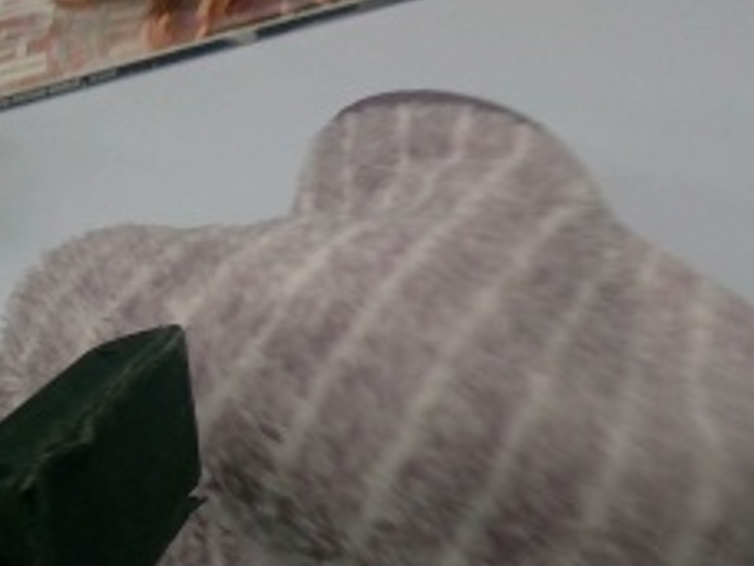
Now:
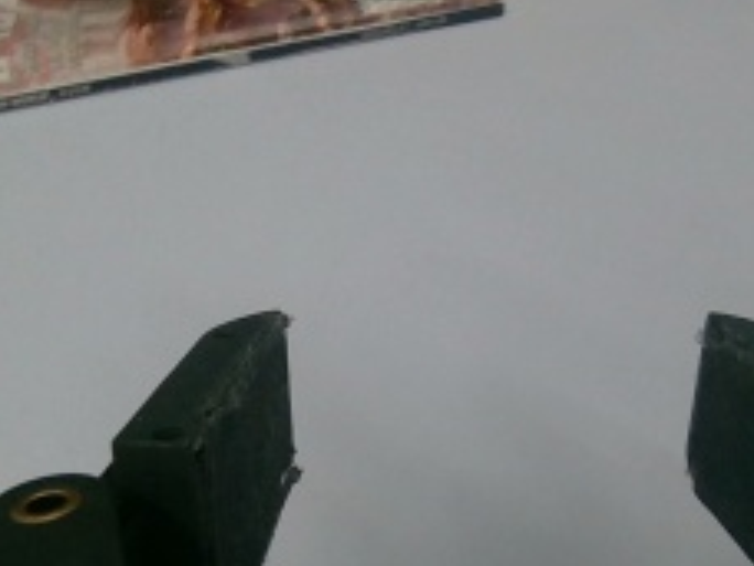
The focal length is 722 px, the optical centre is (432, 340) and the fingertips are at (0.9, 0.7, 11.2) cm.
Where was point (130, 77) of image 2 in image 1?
[151, 61]
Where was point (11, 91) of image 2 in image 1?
[48, 80]
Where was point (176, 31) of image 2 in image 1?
[190, 18]
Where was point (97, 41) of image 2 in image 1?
[122, 32]
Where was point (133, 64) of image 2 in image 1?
[153, 48]
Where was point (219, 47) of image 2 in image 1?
[229, 27]
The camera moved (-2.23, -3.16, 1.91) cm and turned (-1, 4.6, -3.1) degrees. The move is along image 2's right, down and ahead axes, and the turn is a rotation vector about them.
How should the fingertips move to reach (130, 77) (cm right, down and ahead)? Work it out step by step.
Match in image 1: (151, 61)
Lens distortion: small
Without the rotation = (151, 61) rotated by (1, -4.6, 3.1) degrees = (96, 19)
Disparity in y = 19 - 77 = -58 px
Pixels from centre = 19 - 340 = -321 px
Depth = (focal length * move down - pixels from centre * move ahead) / disparity = (722 * (-3.16) - (-321) * 1.91) / (-58) = (-2281.52 - (-613.11)) / (-58) = -1668.41 / (-58) = 28.8 cm
Right of the camera = (x - centre x) * depth / focal length = (130 - 432) * 28.8 / 722 = -12.0 cm
Down from the camera = (y - centre y) * depth / focal length = (77 - 340) * 28.8 / 722 = -10.5 cm
Offset = (right, down, depth) - fingertips = (-12.0, -10.5, 28.8) - (0.9, 0.7, 11.2) = (-12.9, -11.2, 17.6) cm
Is that point where the fingertips would close? no
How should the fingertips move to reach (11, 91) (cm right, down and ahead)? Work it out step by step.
Match in image 1: (48, 80)
Lens distortion: small
Without the rotation = (48, 80) rotated by (1, -4.6, 3.1) degrees = (-17, 30)
Disparity in y = 30 - 91 = -61 px
Pixels from centre = 30 - 340 = -310 px
Depth = (focal length * move down - pixels from centre * move ahead) / disparity = (722 * (-3.16) - (-310) * 1.91) / (-61) = (-2281.52 - (-592.1)) / (-61) = -1689.42 / (-61) = 27.7 cm
Right of the camera ≈ -16.3 cm
Down from the camera ≈ -9.7 cm
Offset = (right, down, depth) - fingertips = (-16.3, -9.7, 27.7) - (0.9, 0.7, 11.2) = (-17.2, -10.4, 16.5) cm
Is that point where the fingertips would close? no
